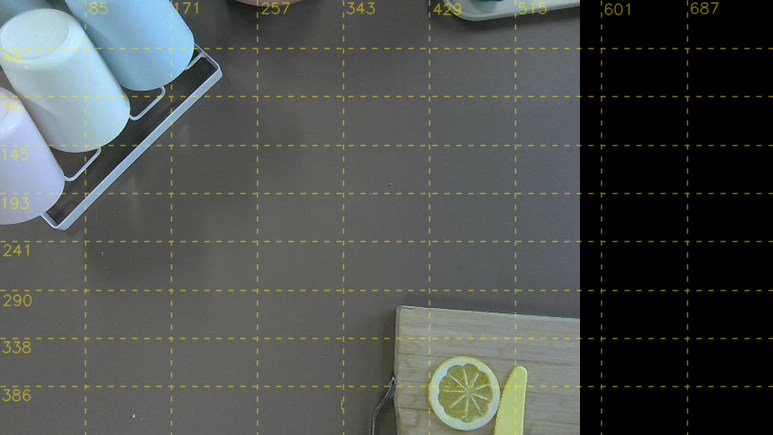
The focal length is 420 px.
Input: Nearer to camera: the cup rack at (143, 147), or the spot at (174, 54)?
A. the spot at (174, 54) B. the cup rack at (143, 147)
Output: A
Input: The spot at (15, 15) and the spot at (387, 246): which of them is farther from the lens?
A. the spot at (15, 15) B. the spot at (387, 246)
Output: B
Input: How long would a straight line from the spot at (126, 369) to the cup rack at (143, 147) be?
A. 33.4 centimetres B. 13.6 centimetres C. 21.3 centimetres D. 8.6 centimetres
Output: C
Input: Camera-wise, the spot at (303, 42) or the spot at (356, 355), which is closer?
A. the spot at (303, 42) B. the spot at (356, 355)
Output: B
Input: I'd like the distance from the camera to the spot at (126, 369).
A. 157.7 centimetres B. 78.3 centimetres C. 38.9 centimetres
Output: C
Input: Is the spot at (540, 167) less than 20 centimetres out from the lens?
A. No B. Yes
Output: A
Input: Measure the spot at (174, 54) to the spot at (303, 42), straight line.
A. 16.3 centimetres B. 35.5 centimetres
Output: A
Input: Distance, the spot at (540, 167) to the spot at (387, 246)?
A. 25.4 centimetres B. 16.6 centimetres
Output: B
